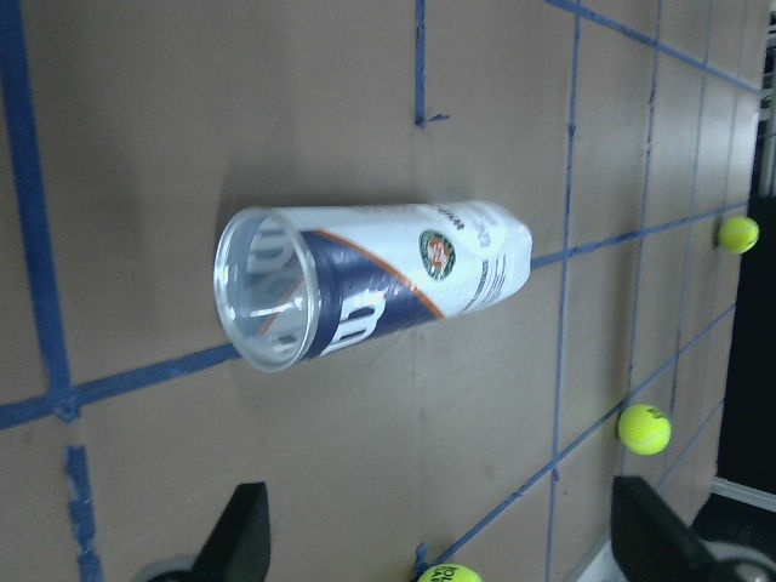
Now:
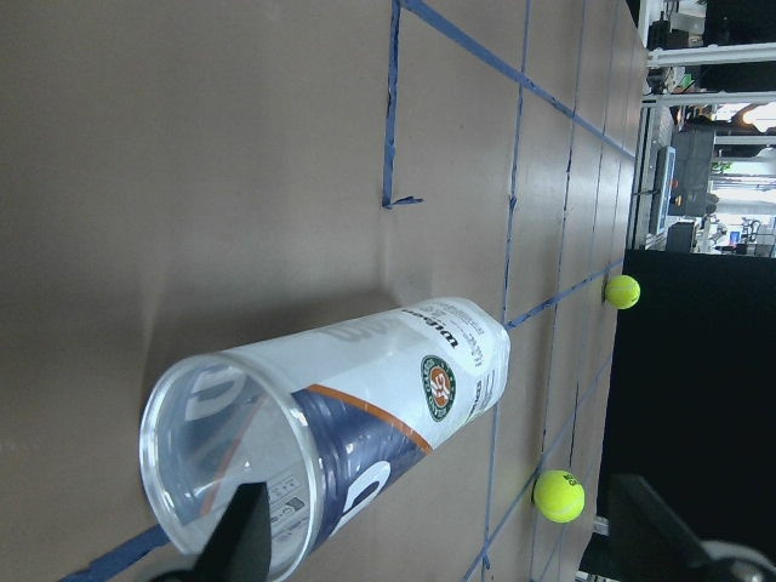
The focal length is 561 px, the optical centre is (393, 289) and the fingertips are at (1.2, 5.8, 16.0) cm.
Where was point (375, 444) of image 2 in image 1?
[369, 280]
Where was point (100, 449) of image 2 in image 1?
[186, 278]
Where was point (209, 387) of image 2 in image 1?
[264, 249]
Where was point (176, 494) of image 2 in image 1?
[238, 311]
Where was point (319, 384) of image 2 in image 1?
[323, 230]
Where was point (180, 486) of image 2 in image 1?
[241, 308]
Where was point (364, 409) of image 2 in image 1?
[359, 253]
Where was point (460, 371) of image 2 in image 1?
[461, 247]
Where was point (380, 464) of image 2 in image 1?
[373, 296]
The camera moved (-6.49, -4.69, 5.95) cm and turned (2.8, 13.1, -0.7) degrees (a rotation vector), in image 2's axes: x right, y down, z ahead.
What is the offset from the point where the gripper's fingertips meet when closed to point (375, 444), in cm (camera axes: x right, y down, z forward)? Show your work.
In image 1: (369, 280)
Lens distortion: small
Without the rotation = (369, 280) rotated by (-2.8, -13.1, 0.7) degrees = (237, 307)
Parallax in x = 237 - 375 = -138 px
Pixels from centre = 237 - 393 = -156 px
Depth = (focal length * move right - pixels from centre * move ahead) / parallax = (561 * (-6.49) - (-156) * 5.95) / (-138) = (-3640.89 - (-928.2)) / (-138) = -2712.69 / (-138) = 19.7 cm
Right of the camera = (x - centre x) * depth / focal length = (375 - 393) * 19.7 / 561 = -0.6 cm
Down from the camera = (y - centre y) * depth / focal length = (444 - 289) * 19.7 / 561 = 5.4 cm
From the fingertips = (right, down, depth) - fingertips = (-0.6, 5.4, 19.7) - (1.2, 5.8, 16.0) = (-1.8, -0.4, 3.7) cm
Between the fingers? no
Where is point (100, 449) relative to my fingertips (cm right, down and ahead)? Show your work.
In image 1: (186, 278)
Lens distortion: small
Without the rotation = (186, 278) rotated by (-2.8, -13.1, 0.7) degrees = (24, 302)
Parallax in y = 302 - 449 = -147 px
Pixels from centre = 302 - 289 = 13 px
Depth = (focal length * move down - pixels from centre * move ahead) / parallax = (561 * (-4.69) - 13 * 5.95) / (-147) = (-2631.09 - 77.35) / (-147) = -2708.44 / (-147) = 18.4 cm
Right of the camera = (x - centre x) * depth / focal length = (100 - 393) * 18.4 / 561 = -9.6 cm
Down from the camera = (y - centre y) * depth / focal length = (449 - 289) * 18.4 / 561 = 5.2 cm
From the fingertips = (right, down, depth) - fingertips = (-9.6, 5.2, 18.4) - (1.2, 5.8, 16.0) = (-10.8, -0.6, 2.4) cm
Between the fingers? no
